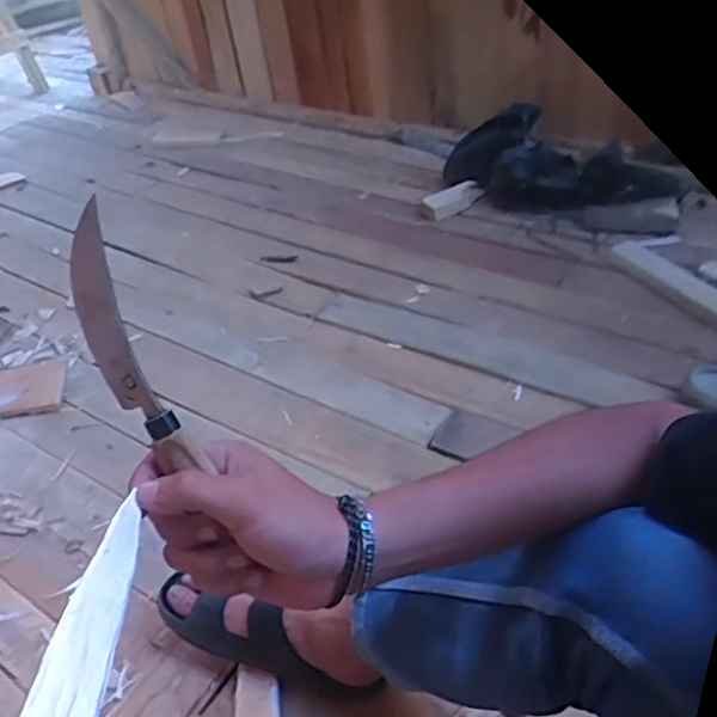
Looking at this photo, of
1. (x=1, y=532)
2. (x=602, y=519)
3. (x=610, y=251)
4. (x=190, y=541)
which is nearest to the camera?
(x=190, y=541)

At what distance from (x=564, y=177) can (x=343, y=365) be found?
74.0cm

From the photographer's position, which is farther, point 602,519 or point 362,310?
point 362,310

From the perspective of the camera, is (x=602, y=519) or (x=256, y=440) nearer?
(x=602, y=519)

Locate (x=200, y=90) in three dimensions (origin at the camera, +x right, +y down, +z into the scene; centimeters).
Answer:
(-48.3, -81.8, 215.9)

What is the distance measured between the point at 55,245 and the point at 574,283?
1.101 m

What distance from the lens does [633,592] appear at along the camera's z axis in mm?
396

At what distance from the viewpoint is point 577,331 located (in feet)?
3.908

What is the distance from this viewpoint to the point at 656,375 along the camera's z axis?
3.713ft

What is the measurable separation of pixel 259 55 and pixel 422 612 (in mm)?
1740

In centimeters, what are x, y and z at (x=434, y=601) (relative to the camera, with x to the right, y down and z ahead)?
(6.0, 19.4, 56.4)

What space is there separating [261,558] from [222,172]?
155.0 centimetres

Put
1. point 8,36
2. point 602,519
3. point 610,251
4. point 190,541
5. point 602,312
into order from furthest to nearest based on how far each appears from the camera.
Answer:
point 8,36 → point 610,251 → point 602,312 → point 602,519 → point 190,541

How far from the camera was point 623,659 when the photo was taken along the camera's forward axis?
39.5 cm

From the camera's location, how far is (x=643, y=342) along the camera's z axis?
3.850 feet

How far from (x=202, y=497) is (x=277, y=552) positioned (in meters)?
0.047

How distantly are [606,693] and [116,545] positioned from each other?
294mm

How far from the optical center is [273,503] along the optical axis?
35.7 cm

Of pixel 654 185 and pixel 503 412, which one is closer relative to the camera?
pixel 503 412

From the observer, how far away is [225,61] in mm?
2021

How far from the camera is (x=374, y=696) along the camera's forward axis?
0.750 metres

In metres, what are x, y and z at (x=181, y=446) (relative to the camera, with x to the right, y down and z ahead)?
(-0.092, 0.045, 0.366)

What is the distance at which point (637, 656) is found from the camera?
38.9cm
